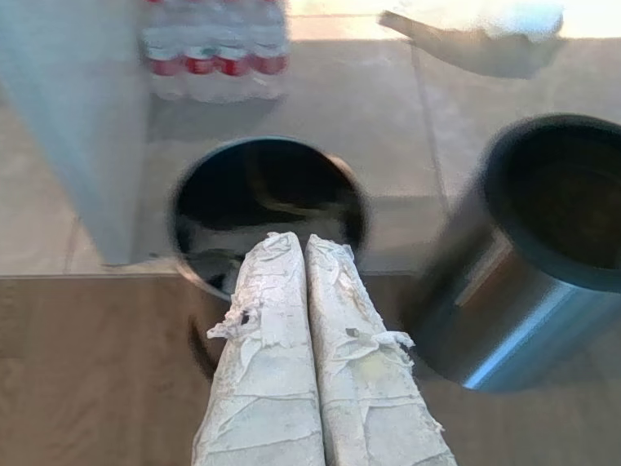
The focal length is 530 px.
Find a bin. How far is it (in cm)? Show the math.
Pixel: (574, 230)
Edge pixels: (481, 169), (599, 327)
Size in pixels = √((599 - 481)² + (327 - 169)²) = 197 px
True size ≈ 20.6 cm
Distance = focal length × true size / size in pixels = 530 × 20.6 / 197 = 55.4 cm
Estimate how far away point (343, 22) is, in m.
1.093
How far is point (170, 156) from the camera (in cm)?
93.7
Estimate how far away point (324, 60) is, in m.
1.045
